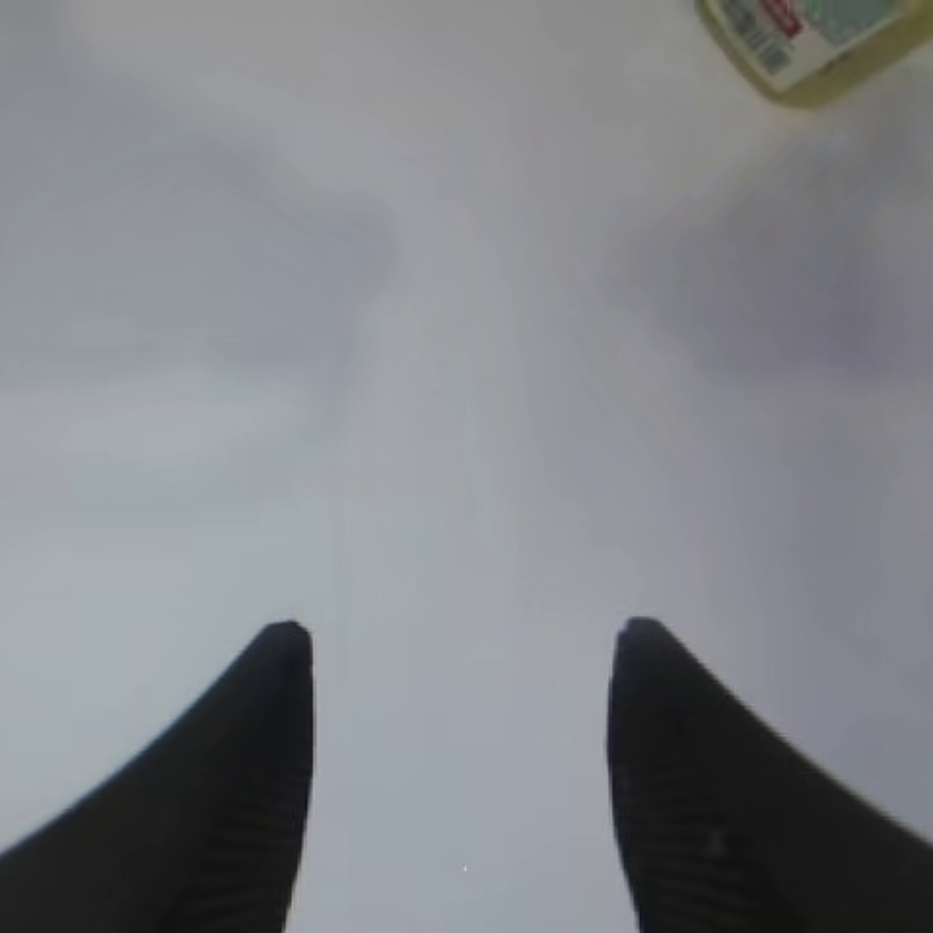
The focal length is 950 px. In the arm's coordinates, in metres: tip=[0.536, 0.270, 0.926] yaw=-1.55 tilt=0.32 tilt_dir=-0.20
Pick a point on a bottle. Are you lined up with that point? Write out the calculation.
Bottle: pixel (805, 49)
Where the gripper would land: (418, 522)
Offset right in the image ~ 0.090 m
Offset up in the image ~ 0.118 m
Image right, in the arm's axes = (cos(yaw), sin(yaw)) = (cos(-1.55), sin(-1.55)) = (0.021, -1.000)
Image up, in the arm's axes = (-sin(yaw), cos(yaw)) = (1.000, 0.021)
Move = offset right * image right + offset up * image up = 0.090 * (0.021, -1.000) + 0.118 * (1.000, 0.021) = (0.120, -0.088) m
Target = tip + move = (0.536, 0.270) + (0.120, -0.088) = (0.656, 0.182) m
Distance to move = sqrt(0.120**2 + (-0.088)**2) = 0.149 m
Lined up (within 0.02 m)? 0.149 >= 0.02, so no
